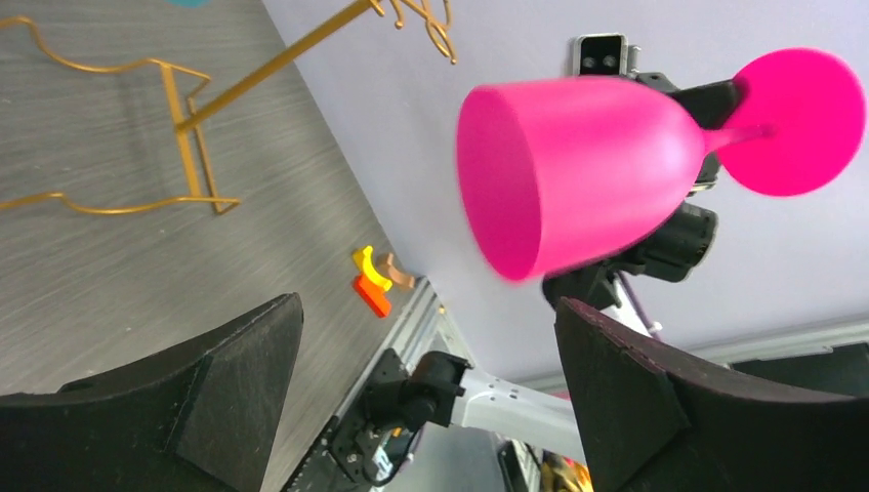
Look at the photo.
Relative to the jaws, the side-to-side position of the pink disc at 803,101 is 18 centimeters right.
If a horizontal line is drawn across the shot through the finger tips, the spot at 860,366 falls below it.
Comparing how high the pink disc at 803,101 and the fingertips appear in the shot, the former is higher.
